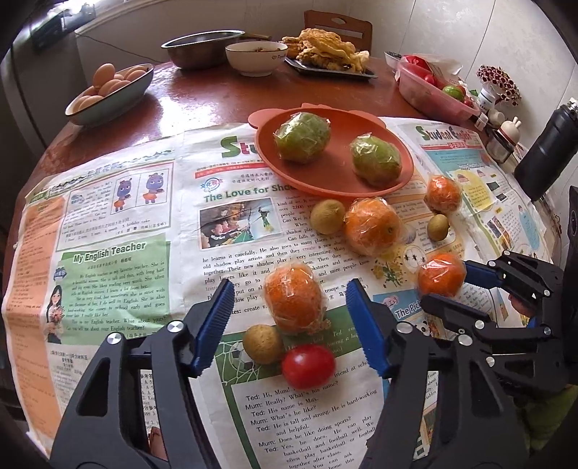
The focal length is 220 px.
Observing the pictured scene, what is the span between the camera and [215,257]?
149mm

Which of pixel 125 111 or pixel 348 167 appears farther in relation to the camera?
pixel 125 111

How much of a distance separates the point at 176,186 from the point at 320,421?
212 millimetres

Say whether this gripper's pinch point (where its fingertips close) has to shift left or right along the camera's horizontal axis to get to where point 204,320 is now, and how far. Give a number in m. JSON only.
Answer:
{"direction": "left", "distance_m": 0.033}

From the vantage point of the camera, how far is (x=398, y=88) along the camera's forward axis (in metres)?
0.400

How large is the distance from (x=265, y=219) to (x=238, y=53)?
30.9 cm

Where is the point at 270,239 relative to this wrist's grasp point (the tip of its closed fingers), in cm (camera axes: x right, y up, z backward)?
(-1.4, 2.9, -3.1)

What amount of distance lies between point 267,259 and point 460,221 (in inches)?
8.43

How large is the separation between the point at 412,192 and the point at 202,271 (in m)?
0.212

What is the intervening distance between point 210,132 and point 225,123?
1.29 inches

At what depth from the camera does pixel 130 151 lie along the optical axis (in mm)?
194

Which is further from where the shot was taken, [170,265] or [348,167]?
[348,167]

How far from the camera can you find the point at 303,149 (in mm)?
179

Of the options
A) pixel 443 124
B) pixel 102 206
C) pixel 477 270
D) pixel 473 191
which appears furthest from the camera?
pixel 443 124

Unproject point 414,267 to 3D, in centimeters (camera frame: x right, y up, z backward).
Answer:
(10.3, -3.1, -16.2)

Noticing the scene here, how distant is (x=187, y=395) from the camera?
0.147ft

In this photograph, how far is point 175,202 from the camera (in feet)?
0.559

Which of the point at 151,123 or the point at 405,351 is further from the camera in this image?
the point at 151,123

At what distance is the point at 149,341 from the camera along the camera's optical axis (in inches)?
2.59

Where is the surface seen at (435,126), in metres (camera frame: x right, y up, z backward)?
(0.253, 0.181, -0.294)

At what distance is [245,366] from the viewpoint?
11.5cm

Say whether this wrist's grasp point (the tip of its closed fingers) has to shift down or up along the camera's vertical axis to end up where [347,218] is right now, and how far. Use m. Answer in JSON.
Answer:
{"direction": "up", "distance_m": 0.044}

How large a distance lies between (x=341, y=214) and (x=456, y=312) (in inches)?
4.26

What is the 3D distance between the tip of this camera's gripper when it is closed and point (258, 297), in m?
0.023

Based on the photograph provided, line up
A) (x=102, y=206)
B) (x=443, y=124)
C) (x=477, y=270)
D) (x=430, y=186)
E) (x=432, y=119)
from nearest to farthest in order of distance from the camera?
(x=477, y=270), (x=102, y=206), (x=430, y=186), (x=443, y=124), (x=432, y=119)

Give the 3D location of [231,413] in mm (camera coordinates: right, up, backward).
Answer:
(-35, -110, -97)

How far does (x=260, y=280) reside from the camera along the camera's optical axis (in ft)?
0.476
